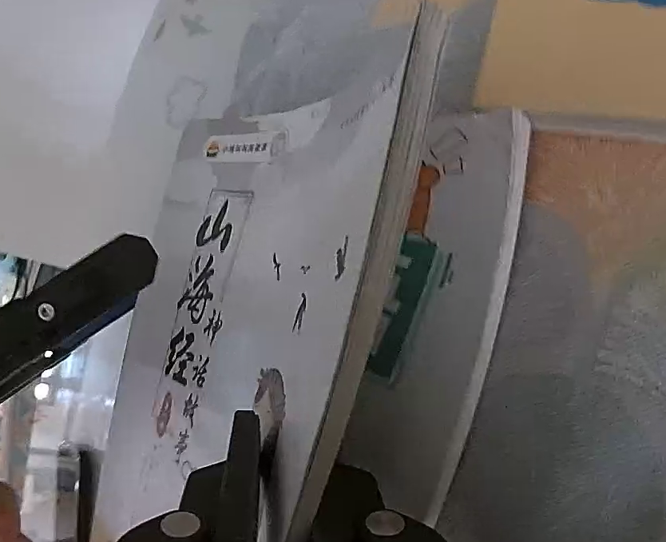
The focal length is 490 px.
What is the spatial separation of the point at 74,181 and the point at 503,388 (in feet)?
4.605

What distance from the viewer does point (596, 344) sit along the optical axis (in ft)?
0.254

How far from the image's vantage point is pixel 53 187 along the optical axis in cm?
120.3

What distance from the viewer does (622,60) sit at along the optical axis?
7.9 cm

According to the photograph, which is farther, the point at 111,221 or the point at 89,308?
the point at 111,221

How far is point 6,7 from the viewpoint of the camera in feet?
3.362

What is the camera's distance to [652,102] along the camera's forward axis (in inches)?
2.86

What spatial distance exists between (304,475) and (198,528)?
0.029 meters

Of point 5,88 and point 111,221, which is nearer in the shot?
point 111,221

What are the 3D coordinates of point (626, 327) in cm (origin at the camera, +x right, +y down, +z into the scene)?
(5.1, 0.9, 7.4)

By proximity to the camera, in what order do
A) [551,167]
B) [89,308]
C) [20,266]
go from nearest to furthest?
[551,167]
[89,308]
[20,266]

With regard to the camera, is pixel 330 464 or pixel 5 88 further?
pixel 5 88

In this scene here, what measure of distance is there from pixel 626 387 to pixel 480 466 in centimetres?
3.2

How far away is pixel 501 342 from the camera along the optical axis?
0.092 metres

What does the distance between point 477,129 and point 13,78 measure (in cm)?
141.7

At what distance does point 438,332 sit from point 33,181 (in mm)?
1379

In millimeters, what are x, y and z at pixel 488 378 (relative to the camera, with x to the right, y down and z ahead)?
(31, 21, 93)

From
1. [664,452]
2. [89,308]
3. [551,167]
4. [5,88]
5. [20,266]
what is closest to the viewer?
[664,452]

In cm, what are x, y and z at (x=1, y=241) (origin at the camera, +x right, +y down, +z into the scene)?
(-90.5, -9.1, 113.7)

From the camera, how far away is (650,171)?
75 mm

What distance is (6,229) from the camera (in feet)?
3.742

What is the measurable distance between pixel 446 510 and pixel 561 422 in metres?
0.030

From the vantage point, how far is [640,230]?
0.075 m
